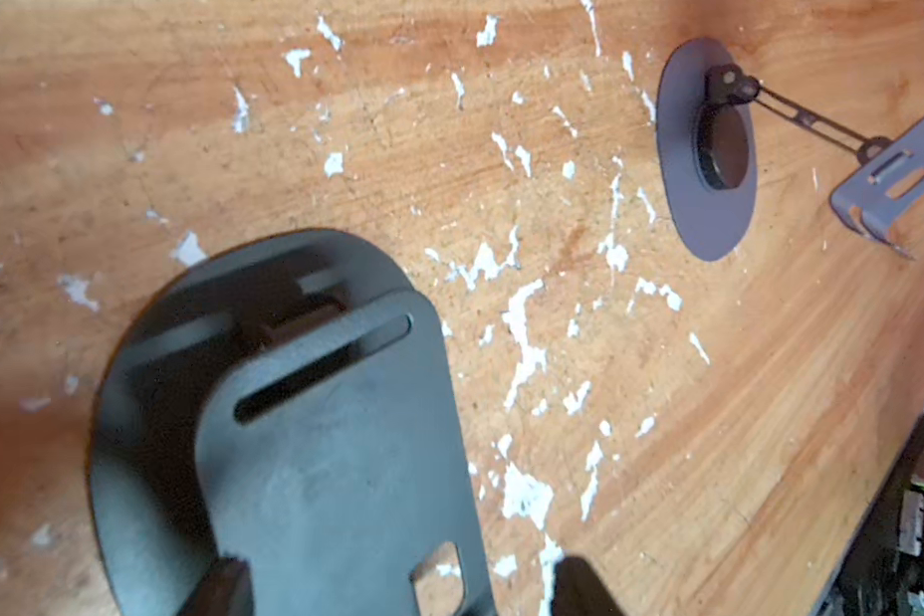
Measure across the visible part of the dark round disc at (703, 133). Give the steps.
Physical span: about 8.2 cm
Edges: (689, 42), (723, 255)
Span in pixels = sqrt((723 - 689)^2 + (255 - 42)^2) = 216 px
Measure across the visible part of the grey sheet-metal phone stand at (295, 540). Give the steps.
Physical span: about 7.2 cm
Edges: (115, 596), (471, 487)
Span in pixels = sqrt((471 - 115)^2 + (596 - 487)^2) = 372 px
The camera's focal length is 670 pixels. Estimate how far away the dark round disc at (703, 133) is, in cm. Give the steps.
Depth = focal length * physical span / span in pixels = 670 * 8.2 / 216 = 25.4 cm
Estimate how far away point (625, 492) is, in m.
0.22
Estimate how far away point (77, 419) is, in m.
0.11
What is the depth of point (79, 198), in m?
0.12
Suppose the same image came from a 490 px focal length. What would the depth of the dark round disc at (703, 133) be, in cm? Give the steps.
Depth = focal length * physical span / span in pixels = 490 * 8.2 / 216 = 18.6 cm
